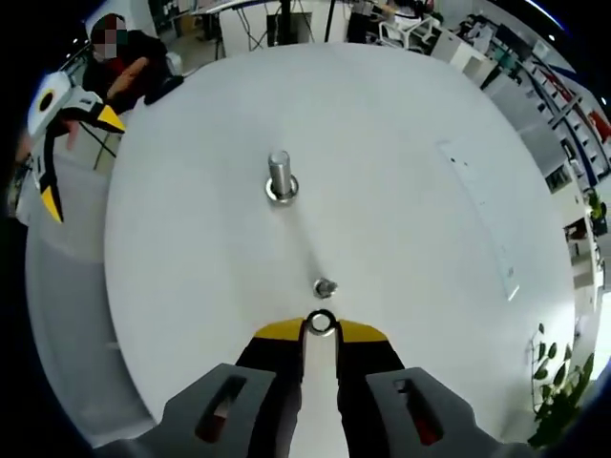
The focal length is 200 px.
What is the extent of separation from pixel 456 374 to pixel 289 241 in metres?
0.28

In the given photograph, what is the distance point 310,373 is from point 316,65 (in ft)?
1.74

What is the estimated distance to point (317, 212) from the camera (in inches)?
8.70

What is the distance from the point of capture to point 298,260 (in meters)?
0.20

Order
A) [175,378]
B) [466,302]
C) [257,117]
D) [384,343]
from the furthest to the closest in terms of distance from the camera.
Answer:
1. [257,117]
2. [466,302]
3. [175,378]
4. [384,343]

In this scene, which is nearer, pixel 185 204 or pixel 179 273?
pixel 179 273

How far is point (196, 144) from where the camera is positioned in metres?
0.24

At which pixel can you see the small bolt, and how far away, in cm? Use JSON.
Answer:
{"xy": [326, 285], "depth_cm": 19.6}

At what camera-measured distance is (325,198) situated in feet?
0.74

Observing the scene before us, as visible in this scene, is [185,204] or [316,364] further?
[185,204]

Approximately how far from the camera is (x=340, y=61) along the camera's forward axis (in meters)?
0.34

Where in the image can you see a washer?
[312,324]

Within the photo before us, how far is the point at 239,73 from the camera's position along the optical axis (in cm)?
30.6

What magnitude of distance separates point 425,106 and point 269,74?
32.3cm

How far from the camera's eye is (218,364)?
16.4 cm

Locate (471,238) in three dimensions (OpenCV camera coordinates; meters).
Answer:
(0.228, 0.007, 0.227)

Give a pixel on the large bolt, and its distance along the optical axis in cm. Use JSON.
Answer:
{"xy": [280, 177], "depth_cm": 17.6}

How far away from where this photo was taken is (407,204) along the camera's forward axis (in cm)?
23.3

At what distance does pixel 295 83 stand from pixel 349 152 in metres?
0.19

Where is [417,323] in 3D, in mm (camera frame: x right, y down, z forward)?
(118, 102, 190)
